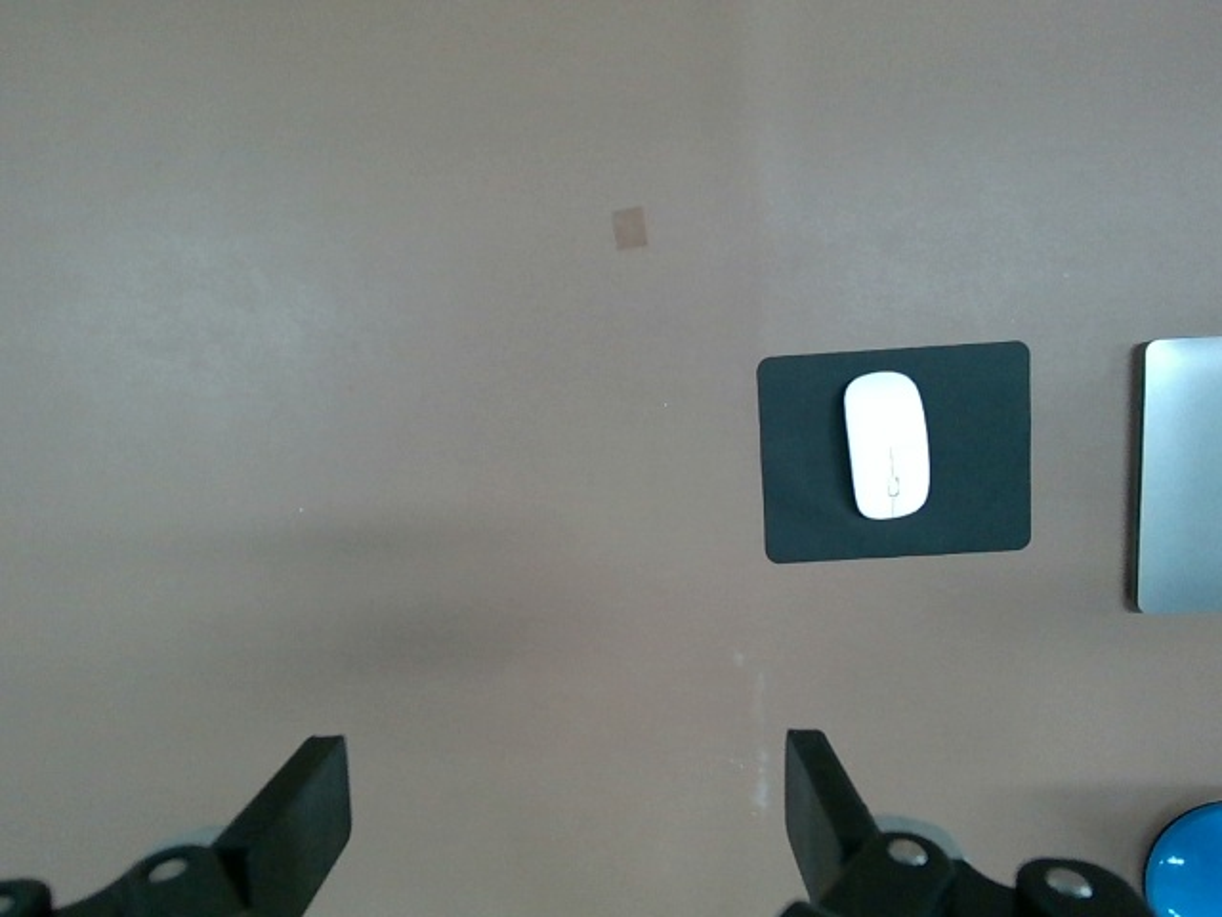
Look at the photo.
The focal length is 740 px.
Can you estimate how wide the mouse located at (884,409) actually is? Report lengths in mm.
About 59mm, judging by the image.
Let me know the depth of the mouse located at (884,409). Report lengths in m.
Roughly 0.554m.
